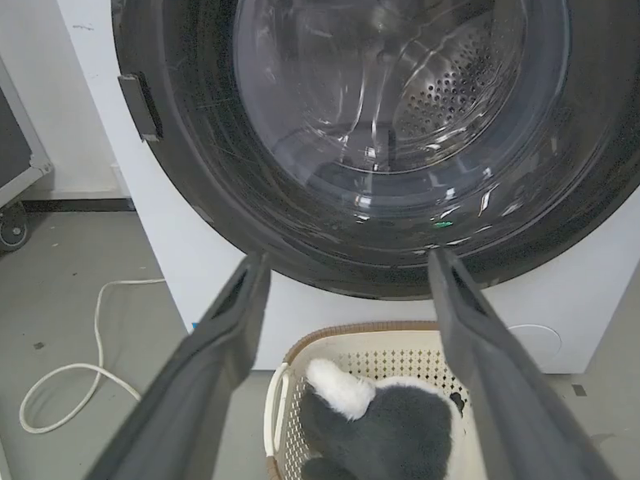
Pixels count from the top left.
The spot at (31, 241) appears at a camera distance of 44.5 inches.
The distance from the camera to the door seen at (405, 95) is 15.9 inches.
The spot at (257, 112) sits 16.4 inches from the camera.
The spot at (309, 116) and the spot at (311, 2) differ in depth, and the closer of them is the spot at (311, 2).
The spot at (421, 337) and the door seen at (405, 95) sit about 12.5 inches from each other.
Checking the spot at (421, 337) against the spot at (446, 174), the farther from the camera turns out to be the spot at (421, 337).
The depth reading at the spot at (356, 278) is 17.6 inches.
